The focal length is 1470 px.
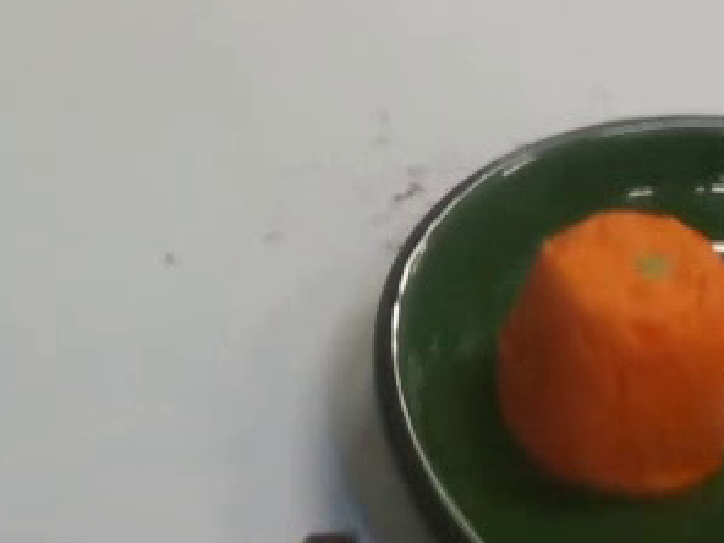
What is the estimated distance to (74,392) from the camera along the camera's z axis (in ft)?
1.238

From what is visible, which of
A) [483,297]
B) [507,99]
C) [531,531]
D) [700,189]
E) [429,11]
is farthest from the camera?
[429,11]

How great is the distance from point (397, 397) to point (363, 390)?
4.2 cm

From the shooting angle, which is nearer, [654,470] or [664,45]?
[654,470]

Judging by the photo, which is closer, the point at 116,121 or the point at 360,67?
the point at 116,121

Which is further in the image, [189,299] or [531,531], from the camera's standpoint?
[189,299]

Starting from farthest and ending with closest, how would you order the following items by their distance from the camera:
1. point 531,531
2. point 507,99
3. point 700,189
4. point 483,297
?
point 507,99, point 700,189, point 483,297, point 531,531

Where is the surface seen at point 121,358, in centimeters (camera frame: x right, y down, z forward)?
(-6.3, 2.3, 38.9)

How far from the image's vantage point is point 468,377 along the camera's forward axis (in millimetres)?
383

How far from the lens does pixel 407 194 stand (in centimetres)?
45.4

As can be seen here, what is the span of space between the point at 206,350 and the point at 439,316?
0.063m

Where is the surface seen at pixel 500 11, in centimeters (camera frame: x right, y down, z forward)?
(5.1, -9.6, 54.5)

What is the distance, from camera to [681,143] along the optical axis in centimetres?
43.8

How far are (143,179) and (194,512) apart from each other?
0.131 m

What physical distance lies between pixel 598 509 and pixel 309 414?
0.077 m

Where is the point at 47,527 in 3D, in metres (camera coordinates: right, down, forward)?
(-0.073, 0.059, 0.344)

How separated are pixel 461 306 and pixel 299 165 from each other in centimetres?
9.2

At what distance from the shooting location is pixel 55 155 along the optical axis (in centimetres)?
45.3

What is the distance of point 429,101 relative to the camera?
19.51 inches

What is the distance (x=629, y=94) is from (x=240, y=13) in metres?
0.139

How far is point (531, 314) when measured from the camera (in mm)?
363

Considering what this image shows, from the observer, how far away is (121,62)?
496 millimetres

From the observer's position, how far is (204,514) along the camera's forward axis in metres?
0.351
